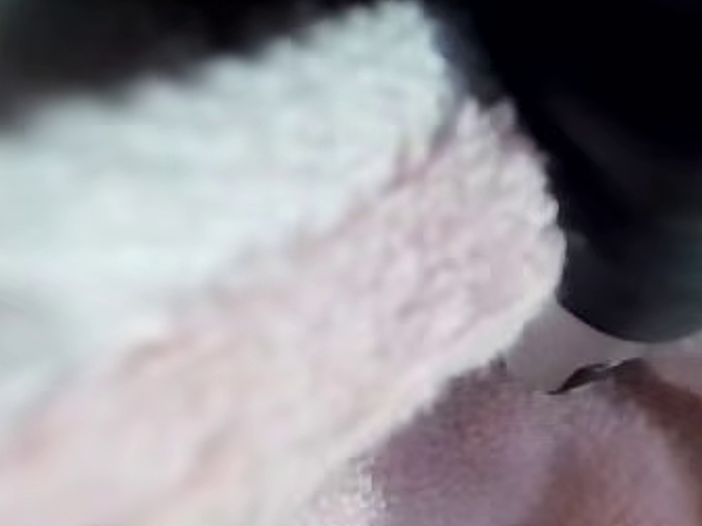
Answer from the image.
<question>What's the depth of the point at (173, 360) in this frame?</question>
<answer>93 millimetres.</answer>
<question>Distance of the point at (104, 208) relative to the point at (25, 445)?</question>
<answer>32 millimetres.</answer>
<question>Tell me how far into the scene the point at (19, 335) sits, measured from the camera.</question>
<answer>87 millimetres.</answer>
<question>For this image, determine the depth of the point at (131, 73).</question>
<answer>96 millimetres.</answer>
